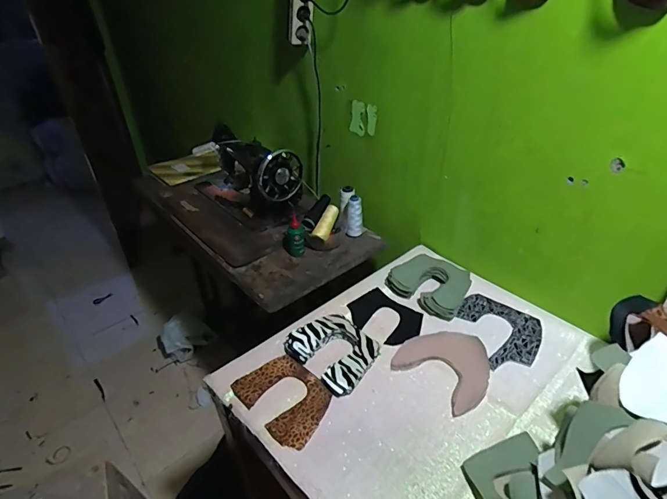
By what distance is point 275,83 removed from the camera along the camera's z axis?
1291mm

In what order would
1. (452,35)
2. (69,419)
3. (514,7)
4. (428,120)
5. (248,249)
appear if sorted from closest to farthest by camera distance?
(514,7) → (452,35) → (428,120) → (248,249) → (69,419)

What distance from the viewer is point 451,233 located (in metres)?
0.980

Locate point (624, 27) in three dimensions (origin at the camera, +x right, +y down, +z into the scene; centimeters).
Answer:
(40.9, -31.2, 58.2)

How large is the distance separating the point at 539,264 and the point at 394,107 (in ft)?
1.567

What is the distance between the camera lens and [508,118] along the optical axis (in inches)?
30.10

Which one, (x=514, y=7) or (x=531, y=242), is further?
(x=531, y=242)

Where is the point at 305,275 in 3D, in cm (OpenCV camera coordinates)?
(-6.7, 6.2, 98.6)

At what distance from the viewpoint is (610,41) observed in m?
0.602

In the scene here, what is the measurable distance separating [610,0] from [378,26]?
1.474 ft

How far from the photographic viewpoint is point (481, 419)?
67.2cm

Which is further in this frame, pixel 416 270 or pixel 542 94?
pixel 416 270

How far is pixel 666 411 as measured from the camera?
48.9 cm

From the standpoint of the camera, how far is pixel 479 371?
0.744 metres

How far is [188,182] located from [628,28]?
1.153 metres

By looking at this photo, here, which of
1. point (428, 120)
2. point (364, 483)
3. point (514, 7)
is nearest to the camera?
point (364, 483)

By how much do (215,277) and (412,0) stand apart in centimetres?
138.3

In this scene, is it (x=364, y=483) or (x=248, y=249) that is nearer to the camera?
(x=364, y=483)

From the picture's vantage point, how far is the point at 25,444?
141.5cm

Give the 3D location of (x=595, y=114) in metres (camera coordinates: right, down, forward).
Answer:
(0.416, -0.216, 0.659)

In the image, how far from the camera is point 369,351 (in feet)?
2.500

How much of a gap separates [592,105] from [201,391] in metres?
1.462

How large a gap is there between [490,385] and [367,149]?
64.1cm
